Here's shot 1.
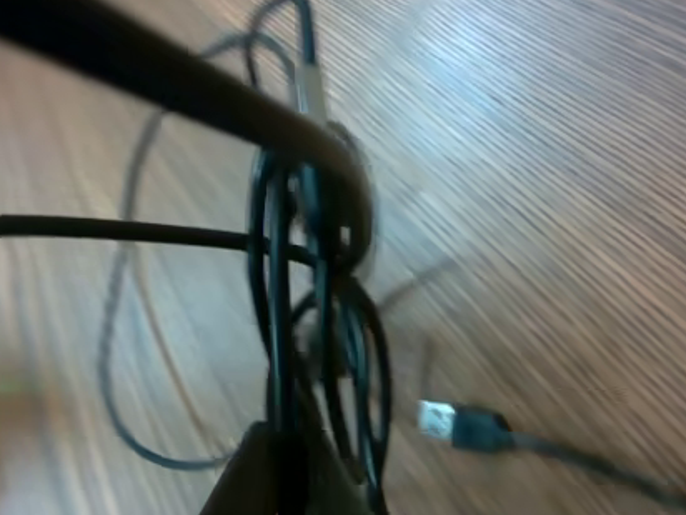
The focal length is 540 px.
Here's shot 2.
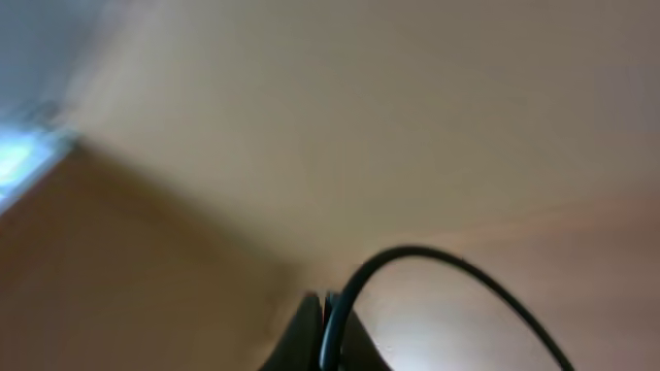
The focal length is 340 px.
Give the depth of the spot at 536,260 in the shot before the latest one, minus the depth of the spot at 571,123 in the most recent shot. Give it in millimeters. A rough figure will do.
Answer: -293 mm.
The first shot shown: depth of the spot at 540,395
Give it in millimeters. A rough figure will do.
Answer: Roughly 195 mm.
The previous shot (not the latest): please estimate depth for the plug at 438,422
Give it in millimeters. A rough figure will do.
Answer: Roughly 209 mm.
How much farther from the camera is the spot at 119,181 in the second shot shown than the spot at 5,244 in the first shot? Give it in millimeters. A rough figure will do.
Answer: 529 mm.
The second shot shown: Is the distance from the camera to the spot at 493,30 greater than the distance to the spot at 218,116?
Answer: No.
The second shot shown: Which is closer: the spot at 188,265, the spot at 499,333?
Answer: The spot at 499,333.
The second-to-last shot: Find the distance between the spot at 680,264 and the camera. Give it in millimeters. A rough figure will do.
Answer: Roughly 183 mm.
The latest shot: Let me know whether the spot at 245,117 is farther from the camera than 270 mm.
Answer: Yes.
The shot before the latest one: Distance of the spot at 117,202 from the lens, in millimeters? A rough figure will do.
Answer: Roughly 341 mm.
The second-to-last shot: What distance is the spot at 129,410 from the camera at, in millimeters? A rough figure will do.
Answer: Roughly 296 mm.
